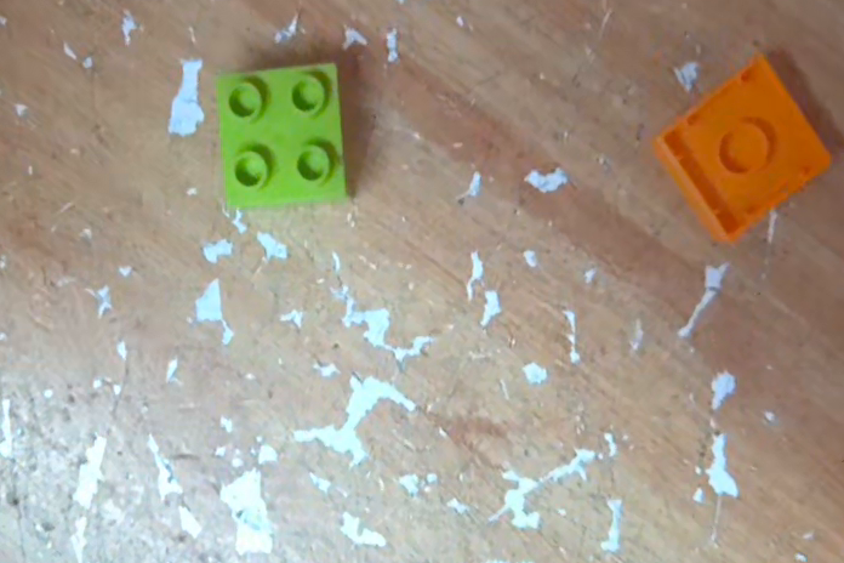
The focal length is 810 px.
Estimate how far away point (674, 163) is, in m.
0.21
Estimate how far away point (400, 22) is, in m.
0.22
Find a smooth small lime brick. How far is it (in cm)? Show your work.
Pixel: (274, 107)
Opposite edges: (221, 142), (340, 131)
Apparent size = sqrt((340 - 221)**2 + (142 - 131)**2) = 120 px
True size ~ 3.1 cm
Distance = focal length * true size / apparent size = 810 * 3.1 / 120 = 20.9 cm
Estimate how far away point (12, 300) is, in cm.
23.9
